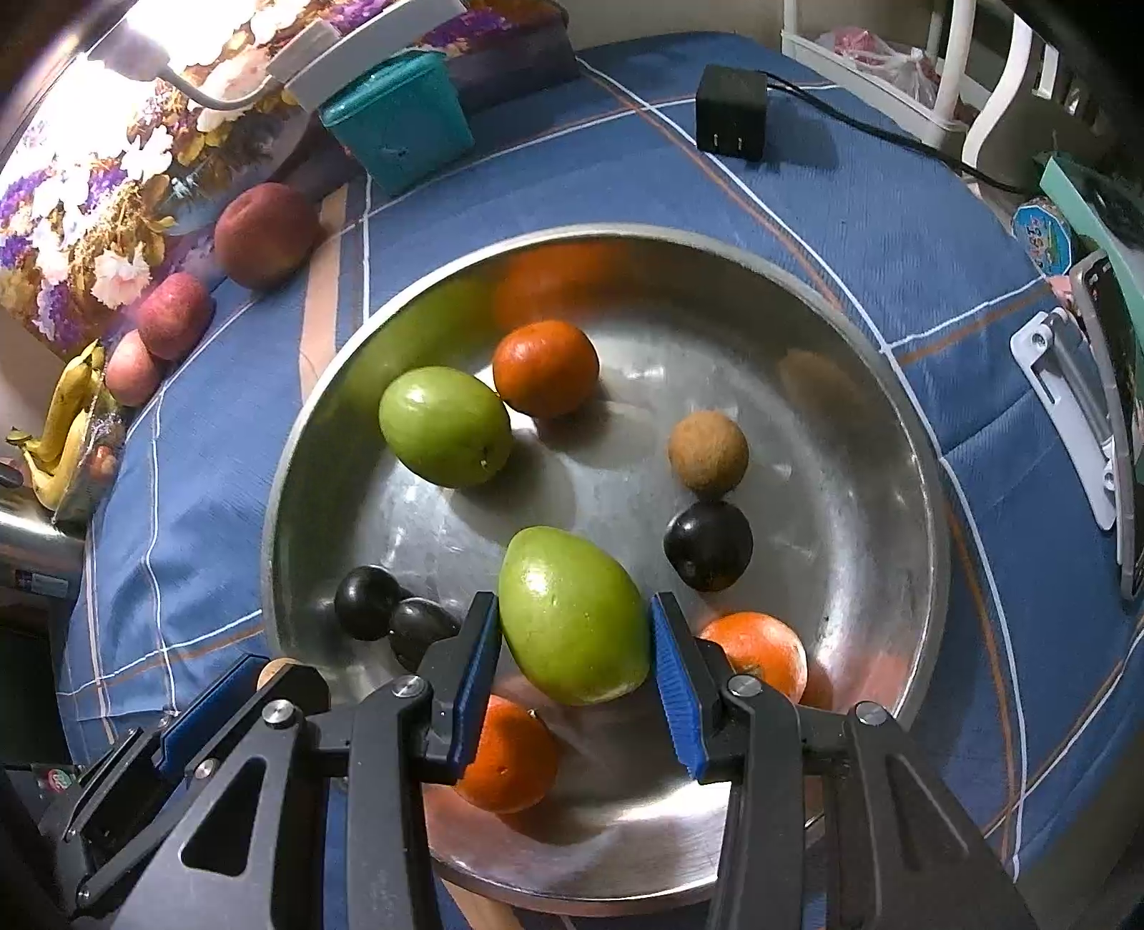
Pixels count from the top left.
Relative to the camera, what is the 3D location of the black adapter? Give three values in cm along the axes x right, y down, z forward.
8.0, -18.6, 15.8
